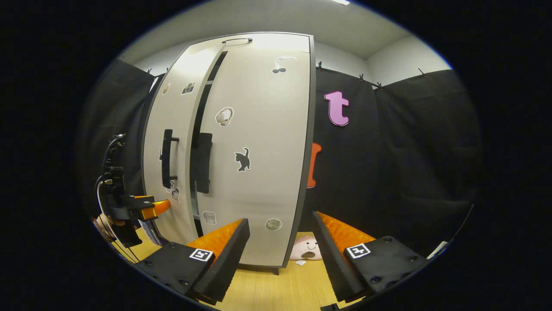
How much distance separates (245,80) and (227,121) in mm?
126

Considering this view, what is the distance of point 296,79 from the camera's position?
0.948 ft

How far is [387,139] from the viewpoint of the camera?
0.690m

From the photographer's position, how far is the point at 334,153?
74.9 centimetres

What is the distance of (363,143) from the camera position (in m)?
0.747

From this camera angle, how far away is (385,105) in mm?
677

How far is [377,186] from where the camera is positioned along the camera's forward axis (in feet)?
2.403

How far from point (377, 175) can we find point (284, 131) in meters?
0.822

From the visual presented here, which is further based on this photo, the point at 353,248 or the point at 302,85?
the point at 302,85

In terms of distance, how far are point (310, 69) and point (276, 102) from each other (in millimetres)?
160

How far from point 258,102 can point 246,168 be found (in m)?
0.168

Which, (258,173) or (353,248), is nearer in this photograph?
(353,248)

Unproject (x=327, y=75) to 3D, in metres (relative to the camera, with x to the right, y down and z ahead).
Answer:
(0.340, -0.631, 0.720)

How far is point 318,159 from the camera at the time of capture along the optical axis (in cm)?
75.0

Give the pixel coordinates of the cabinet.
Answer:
(263, 52)

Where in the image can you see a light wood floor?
(276,289)

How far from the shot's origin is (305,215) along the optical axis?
2.560 ft

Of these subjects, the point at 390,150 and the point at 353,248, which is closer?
the point at 353,248

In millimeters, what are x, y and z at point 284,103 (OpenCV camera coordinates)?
(19, -145, 291)
